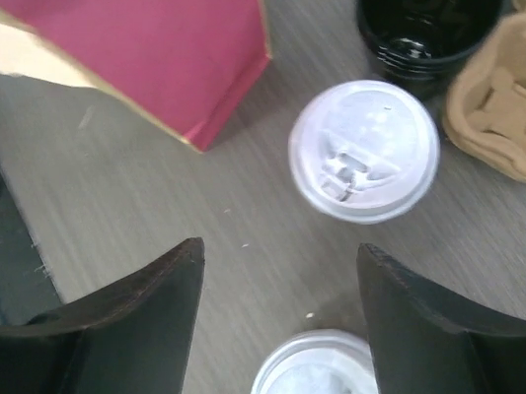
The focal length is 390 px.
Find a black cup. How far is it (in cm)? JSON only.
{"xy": [423, 20], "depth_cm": 30.1}
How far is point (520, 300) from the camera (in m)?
0.301
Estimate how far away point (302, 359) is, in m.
0.223
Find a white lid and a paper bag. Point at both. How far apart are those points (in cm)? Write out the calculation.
White lid: at (364, 142), depth ≈ 23.4 cm
Paper bag: at (173, 41), depth ≈ 22.1 cm
Gap in the image plane ≈ 12.6 cm
Depth gap = 23.4 - 22.1 = 1.3 cm
Distance = √(gap in the image plane² + depth gap²) = √(12.6² + 1.3²) = 12.7 cm
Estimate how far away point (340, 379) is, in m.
0.220
